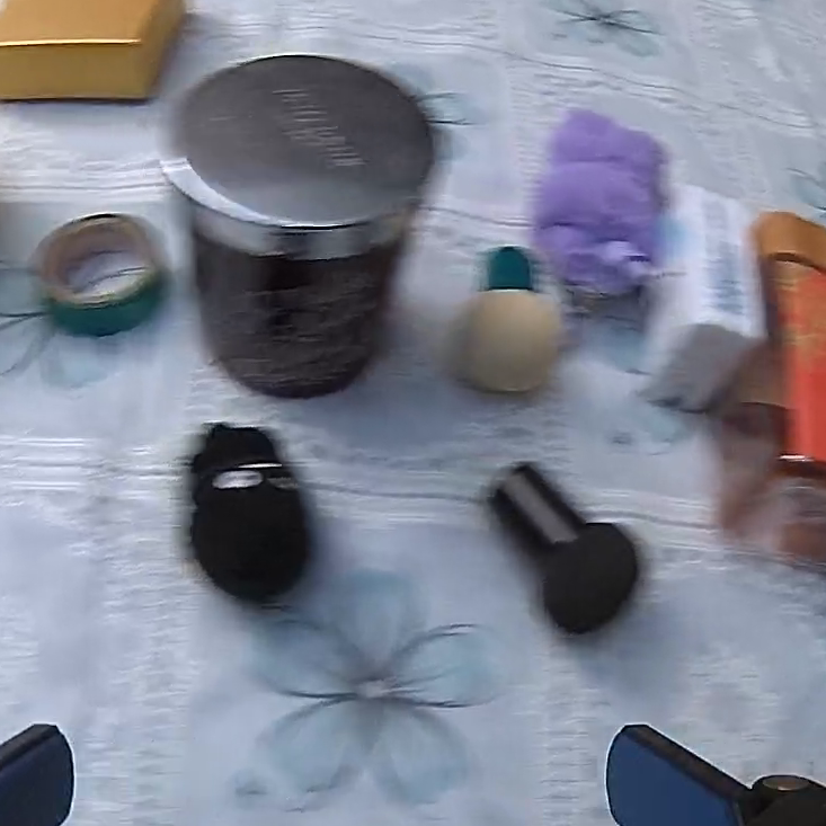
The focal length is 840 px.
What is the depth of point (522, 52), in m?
0.397
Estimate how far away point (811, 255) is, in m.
0.271
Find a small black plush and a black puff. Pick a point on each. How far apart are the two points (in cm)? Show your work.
Small black plush: pixel (246, 527), depth ~ 24.0 cm
Black puff: pixel (567, 547), depth ~ 25.2 cm
Offset across the image ~ 9.6 cm
Depth offset = 25.2 - 24.0 = 1.2 cm
Straight-line distance = sqrt(offset across the image**2 + depth offset**2) = sqrt(9.6**2 + 1.2**2) = 9.7 cm
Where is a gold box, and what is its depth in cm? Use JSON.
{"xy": [86, 32], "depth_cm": 32.4}
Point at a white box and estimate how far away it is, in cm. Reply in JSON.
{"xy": [711, 319], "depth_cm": 26.8}
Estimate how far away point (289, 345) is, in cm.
26.7
